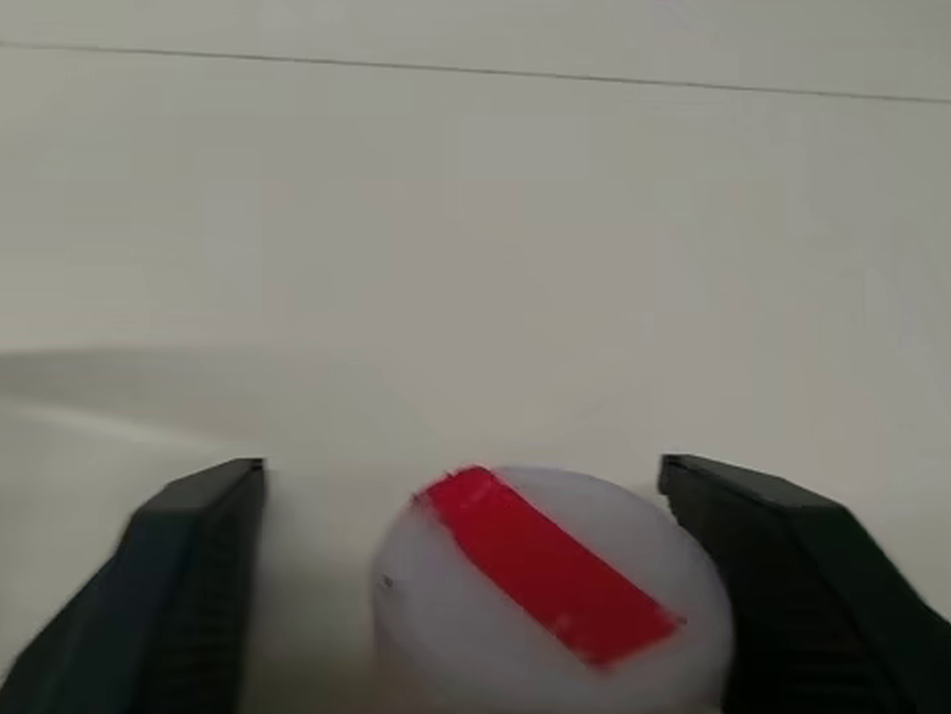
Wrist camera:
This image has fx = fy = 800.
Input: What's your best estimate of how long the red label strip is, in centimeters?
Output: about 2.7 cm
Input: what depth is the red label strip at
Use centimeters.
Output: about 7.6 cm
